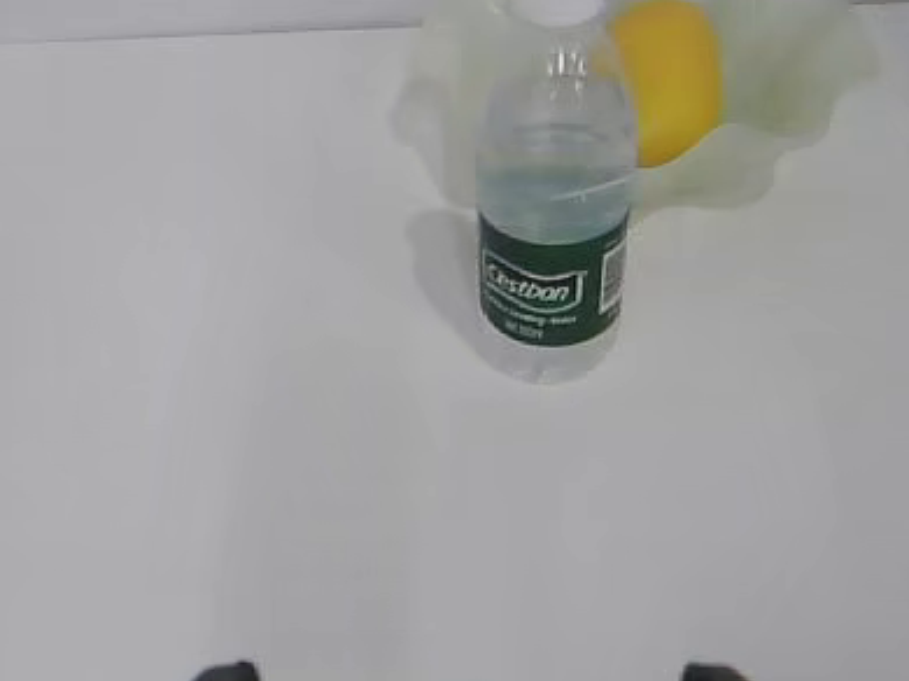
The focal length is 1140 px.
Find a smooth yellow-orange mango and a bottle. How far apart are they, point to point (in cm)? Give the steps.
Smooth yellow-orange mango: pixel (667, 40), depth ≈ 53.4 cm
Bottle: pixel (560, 150), depth ≈ 39.7 cm
Offset in the image plane ≈ 10.6 cm
Depth offset = 53.4 - 39.7 = 13.7 cm
Distance = sqrt(offset in the image plane^2 + depth offset^2) = sqrt(10.6^2 + 13.7^2) = 17.3 cm
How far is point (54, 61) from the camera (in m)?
0.651
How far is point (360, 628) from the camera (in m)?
0.402
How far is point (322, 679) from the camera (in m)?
0.389
